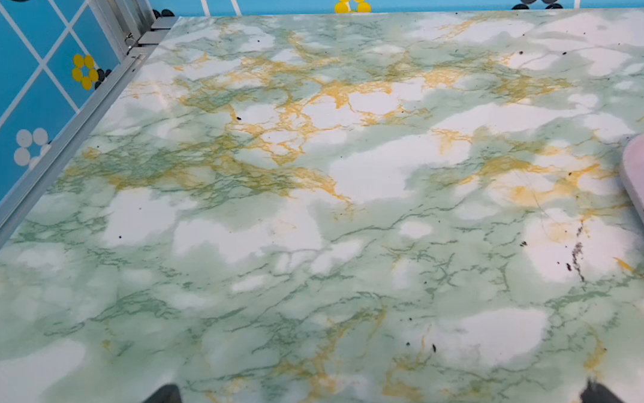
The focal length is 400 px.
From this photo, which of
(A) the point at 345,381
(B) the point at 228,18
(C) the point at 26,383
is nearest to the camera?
(A) the point at 345,381

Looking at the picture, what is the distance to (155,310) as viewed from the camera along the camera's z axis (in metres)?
0.215

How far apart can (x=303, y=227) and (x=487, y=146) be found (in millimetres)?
129

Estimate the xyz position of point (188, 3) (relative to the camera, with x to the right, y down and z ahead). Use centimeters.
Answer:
(-13.8, -19.8, 43.8)

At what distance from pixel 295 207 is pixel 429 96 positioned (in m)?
0.132

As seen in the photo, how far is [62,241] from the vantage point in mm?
253

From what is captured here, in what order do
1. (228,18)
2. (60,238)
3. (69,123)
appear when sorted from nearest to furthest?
(60,238) < (69,123) < (228,18)

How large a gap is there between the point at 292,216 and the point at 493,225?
0.377ft

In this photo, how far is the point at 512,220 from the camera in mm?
215

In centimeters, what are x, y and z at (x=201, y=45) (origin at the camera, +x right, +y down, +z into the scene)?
(-10.7, -13.5, 37.9)

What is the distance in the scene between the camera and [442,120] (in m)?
0.274

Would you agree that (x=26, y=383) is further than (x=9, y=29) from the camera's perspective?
No

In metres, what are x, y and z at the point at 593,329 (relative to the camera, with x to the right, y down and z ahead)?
(0.125, 0.055, 0.174)

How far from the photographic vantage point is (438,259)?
20.8cm

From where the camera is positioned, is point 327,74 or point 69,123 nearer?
point 327,74

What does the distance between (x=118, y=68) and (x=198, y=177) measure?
0.708 ft

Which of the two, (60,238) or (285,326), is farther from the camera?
(60,238)

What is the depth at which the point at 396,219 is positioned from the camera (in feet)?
0.746

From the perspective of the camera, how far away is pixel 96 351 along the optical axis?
20.7 cm

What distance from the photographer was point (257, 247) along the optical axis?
22.9cm

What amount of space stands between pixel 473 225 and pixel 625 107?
155 mm

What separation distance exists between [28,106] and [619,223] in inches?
16.78

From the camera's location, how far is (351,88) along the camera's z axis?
1.015 feet
